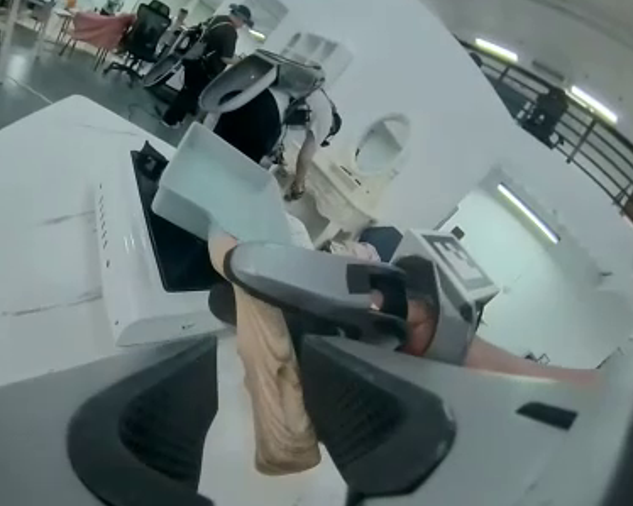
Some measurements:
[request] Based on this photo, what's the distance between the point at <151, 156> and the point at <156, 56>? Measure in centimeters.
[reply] approximately 377.2 cm
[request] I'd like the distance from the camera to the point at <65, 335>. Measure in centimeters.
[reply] approximately 15.2 cm
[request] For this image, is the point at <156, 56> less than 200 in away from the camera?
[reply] yes
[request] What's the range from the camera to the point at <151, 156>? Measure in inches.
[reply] approximately 10.3 in
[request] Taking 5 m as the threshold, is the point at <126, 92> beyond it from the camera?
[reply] no
